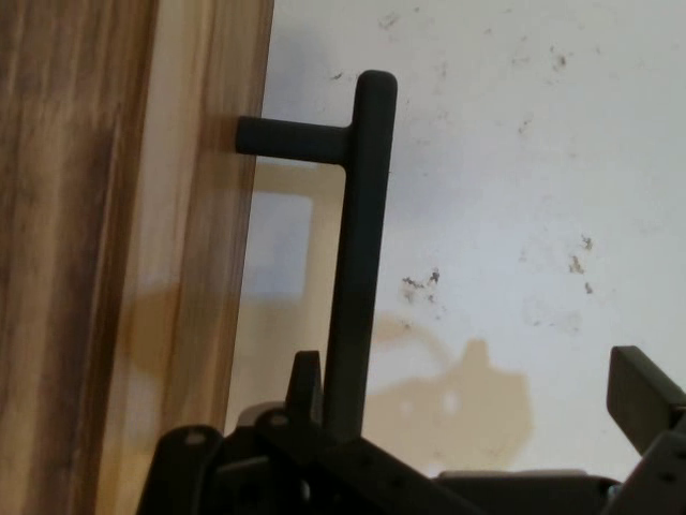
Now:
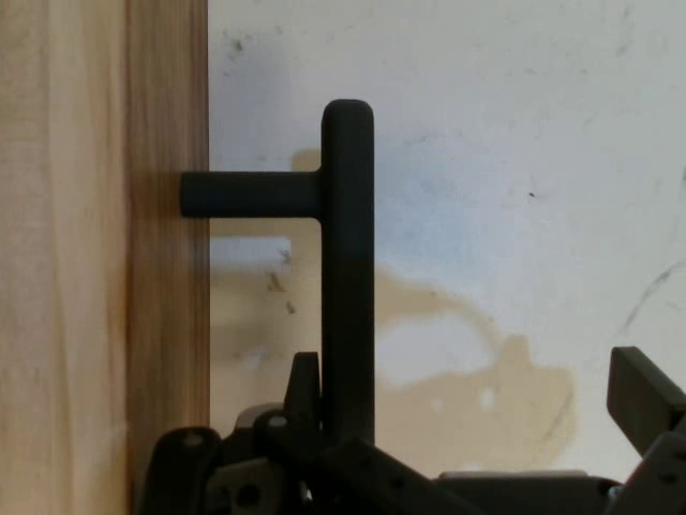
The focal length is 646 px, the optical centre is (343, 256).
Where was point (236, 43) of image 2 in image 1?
[564, 58]
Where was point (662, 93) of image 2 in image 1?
out of view
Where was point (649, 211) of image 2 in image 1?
out of view
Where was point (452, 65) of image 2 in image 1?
out of view
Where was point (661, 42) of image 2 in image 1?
out of view
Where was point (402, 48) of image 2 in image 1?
out of view
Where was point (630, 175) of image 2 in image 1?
out of view
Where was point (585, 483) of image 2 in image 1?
on the gripper
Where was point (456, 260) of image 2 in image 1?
out of view
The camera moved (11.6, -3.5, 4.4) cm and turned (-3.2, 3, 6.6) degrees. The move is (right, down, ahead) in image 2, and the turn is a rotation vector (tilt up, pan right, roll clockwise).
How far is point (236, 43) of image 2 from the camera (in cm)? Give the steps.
Match in image 1: (564, 58)
Lens distortion: small
Corrected for the turn = (564, 58) rotated by (3.2, -3, -6.6) degrees = (505, -1)
Shift in x = 505 - 236 = 269 px
Pixels from centre = 505 - 343 = 162 px
Depth = (focal length · move right - pixels from centre · move ahead) / shift = (646 · 11.6 - 162 · 4.4) / 269 = (7493.6 - 712.8) / 269 = 6780.8 / 269 = 25.2 cm
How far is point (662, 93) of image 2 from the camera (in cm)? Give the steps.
Match in image 1: out of view, so can't triangulate
Depth ≈ 26.0 cm
